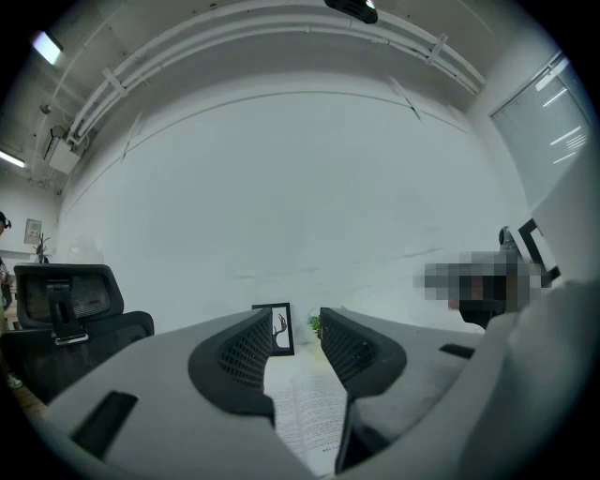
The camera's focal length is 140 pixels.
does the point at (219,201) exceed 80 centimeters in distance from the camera No.
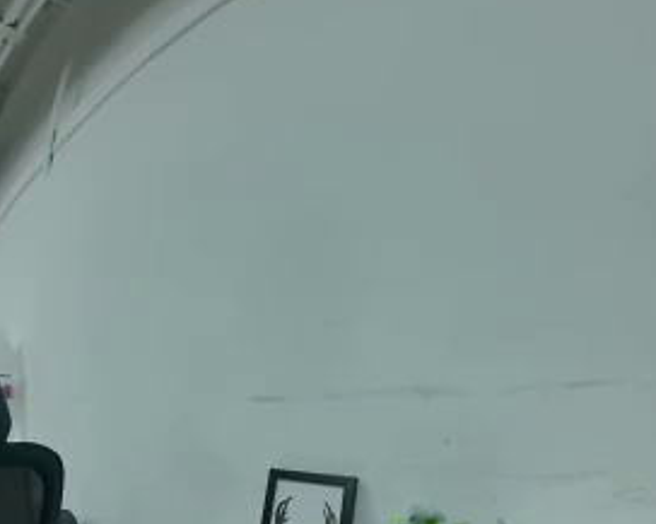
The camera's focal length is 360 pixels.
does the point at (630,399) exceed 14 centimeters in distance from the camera Yes.
